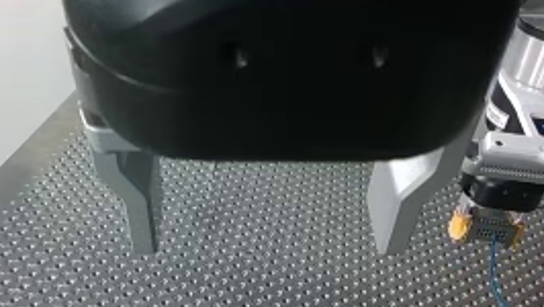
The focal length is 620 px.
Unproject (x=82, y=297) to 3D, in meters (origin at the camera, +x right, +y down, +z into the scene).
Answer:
(-0.187, 0.142, 0.594)

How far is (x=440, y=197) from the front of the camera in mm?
872

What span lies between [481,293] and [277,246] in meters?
0.232

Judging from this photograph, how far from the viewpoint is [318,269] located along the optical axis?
0.693m

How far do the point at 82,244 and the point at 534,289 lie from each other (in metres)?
0.513

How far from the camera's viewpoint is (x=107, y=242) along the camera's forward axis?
26.45 inches

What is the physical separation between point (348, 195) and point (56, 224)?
14.93 inches

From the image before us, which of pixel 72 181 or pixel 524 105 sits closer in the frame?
pixel 524 105

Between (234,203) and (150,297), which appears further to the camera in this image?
(234,203)

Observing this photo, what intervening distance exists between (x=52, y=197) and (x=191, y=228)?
17.3 centimetres

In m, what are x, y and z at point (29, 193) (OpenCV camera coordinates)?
(-0.291, 0.047, 0.728)

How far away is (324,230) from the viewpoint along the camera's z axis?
76.0 cm

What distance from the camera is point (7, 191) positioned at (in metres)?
0.723

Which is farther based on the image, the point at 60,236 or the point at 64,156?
the point at 64,156

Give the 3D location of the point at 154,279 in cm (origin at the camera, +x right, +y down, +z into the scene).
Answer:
(-12.3, 13.1, 63.5)

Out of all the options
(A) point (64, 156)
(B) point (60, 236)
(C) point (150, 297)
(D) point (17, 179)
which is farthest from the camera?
(A) point (64, 156)

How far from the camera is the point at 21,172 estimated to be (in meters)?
0.762

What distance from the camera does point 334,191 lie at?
0.843 meters

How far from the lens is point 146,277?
0.635m

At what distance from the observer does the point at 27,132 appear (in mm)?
1753

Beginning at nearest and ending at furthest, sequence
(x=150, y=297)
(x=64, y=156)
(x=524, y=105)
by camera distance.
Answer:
(x=524, y=105), (x=150, y=297), (x=64, y=156)

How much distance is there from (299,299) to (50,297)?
0.254 m

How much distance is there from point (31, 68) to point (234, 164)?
1.016 meters
